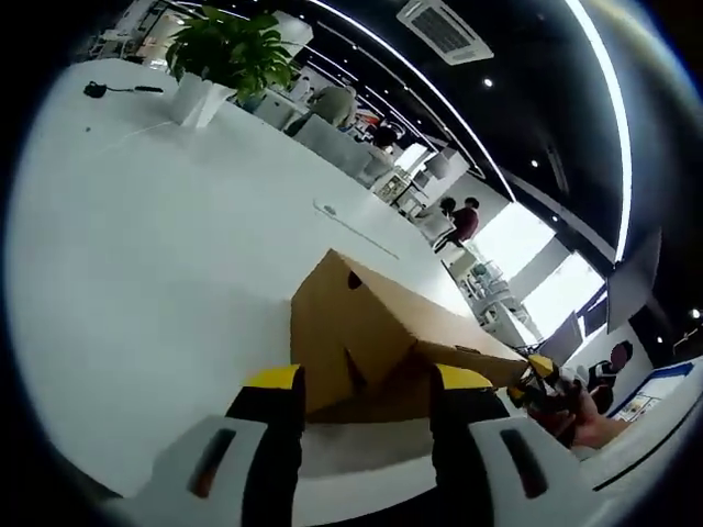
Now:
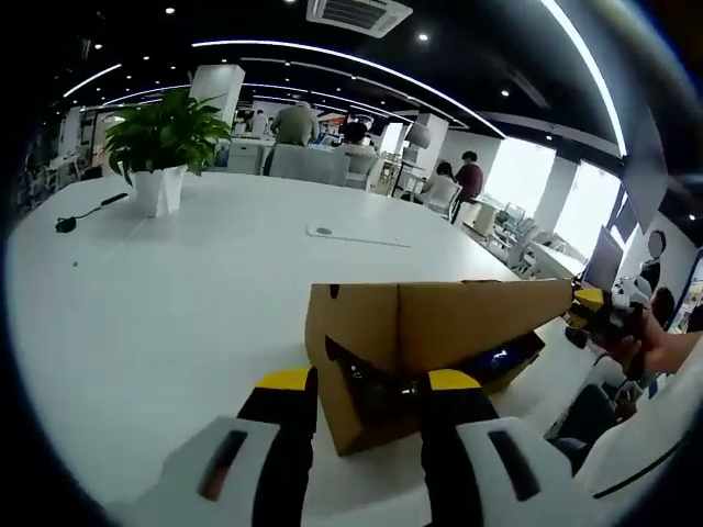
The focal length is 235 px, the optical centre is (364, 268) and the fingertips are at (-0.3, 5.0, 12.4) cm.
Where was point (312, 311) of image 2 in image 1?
[315, 277]
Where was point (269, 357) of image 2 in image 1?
[255, 307]
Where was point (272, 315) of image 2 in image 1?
[266, 266]
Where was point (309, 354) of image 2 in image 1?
[293, 314]
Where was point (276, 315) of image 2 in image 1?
[269, 267]
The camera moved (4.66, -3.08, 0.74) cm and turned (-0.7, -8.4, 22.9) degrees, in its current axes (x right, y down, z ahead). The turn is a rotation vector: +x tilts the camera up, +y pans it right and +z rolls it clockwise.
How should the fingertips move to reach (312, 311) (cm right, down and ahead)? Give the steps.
Match in image 1: (315, 277)
Lens distortion: small
Corrected for the turn = (315, 277) rotated by (0.7, 8.4, -22.9) degrees = (356, 285)
Disparity in x = 356 - 312 = 44 px
Pixels from centre = 356 - 364 = -8 px
Depth = (focal length * move right - pixels from centre * move ahead) / disparity = (235 * 4.66 - (-8) * 0.74) / 44 = (1095.1 - (-5.92)) / 44 = 1101.02 / 44 = 25.0 cm
Right of the camera ~ -5.8 cm
Down from the camera ~ 4.7 cm
Offset = (right, down, depth) - fingertips = (-5.8, 4.7, 25.0) - (-0.3, 5.0, 12.4) = (-5.5, -0.3, 12.6) cm
Is that point where the fingertips would close? no
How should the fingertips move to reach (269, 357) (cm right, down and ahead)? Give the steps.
Match in image 1: (255, 307)
Lens distortion: too large to triangulate
Depth ~ 24.6 cm
Right of the camera ~ -11.2 cm
Down from the camera ~ 10.4 cm
Offset = (right, down, depth) - fingertips = (-11.2, 10.4, 24.6) - (-0.3, 5.0, 12.4) = (-10.9, 5.4, 12.2) cm
Is that point where the fingertips would close? no
